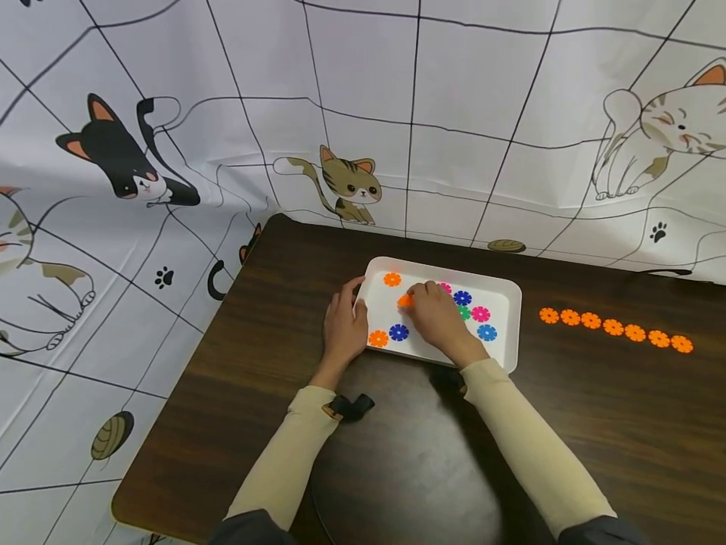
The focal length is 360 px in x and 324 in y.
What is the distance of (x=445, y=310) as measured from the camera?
539 mm

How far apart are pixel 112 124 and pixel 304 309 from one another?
15.14 inches

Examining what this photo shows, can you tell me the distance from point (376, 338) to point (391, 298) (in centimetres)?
8.6

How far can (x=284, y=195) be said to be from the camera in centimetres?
67.2

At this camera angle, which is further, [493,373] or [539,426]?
[493,373]

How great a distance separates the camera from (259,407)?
0.55 m

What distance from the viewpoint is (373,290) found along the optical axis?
65.8 cm

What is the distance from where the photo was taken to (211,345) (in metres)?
0.62

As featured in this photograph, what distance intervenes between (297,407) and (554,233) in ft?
1.50

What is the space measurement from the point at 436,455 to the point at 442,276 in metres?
0.31

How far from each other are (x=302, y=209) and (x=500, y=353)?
0.45 meters

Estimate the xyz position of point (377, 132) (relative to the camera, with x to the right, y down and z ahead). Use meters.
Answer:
(0.019, -0.197, 0.464)

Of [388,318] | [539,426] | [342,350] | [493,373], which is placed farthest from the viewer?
[388,318]

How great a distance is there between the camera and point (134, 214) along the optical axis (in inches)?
17.26

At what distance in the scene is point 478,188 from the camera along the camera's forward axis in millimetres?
488

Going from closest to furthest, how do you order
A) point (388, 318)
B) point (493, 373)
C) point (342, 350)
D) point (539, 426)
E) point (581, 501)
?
point (581, 501)
point (539, 426)
point (493, 373)
point (342, 350)
point (388, 318)

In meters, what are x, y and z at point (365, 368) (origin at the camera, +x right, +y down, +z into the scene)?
(0.004, 0.173, 0.594)

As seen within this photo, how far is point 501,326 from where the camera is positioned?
614 mm

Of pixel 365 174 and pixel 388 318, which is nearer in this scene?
pixel 365 174

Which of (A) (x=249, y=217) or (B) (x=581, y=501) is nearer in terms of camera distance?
(B) (x=581, y=501)

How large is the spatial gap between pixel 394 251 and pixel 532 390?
360 millimetres

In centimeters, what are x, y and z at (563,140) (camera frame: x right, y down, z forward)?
(22.9, -16.7, 40.4)

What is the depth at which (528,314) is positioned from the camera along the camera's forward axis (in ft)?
2.07
